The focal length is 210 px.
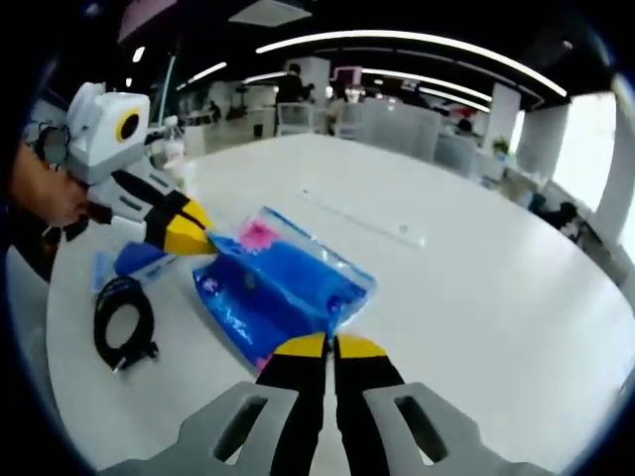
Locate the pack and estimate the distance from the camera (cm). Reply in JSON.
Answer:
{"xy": [278, 284], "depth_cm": 14.7}

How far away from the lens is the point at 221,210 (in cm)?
33.1

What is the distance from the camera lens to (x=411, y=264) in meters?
0.261

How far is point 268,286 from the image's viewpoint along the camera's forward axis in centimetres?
14.4

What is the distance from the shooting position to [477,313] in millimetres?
197

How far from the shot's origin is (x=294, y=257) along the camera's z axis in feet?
0.549

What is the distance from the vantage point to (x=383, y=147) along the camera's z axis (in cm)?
103.2

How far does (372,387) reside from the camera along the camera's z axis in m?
0.059

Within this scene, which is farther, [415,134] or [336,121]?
[336,121]

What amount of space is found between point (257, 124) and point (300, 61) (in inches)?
77.28

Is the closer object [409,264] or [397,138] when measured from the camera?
[409,264]

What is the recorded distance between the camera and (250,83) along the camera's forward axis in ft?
12.610

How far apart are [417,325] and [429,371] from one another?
0.051 meters

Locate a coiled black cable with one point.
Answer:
(124,328)

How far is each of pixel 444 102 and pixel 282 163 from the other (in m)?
5.307

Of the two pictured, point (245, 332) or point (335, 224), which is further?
point (335, 224)

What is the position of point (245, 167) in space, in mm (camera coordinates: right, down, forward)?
(-219, -201, 512)

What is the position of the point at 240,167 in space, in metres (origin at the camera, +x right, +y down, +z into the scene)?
(-0.235, -0.203, 0.514)
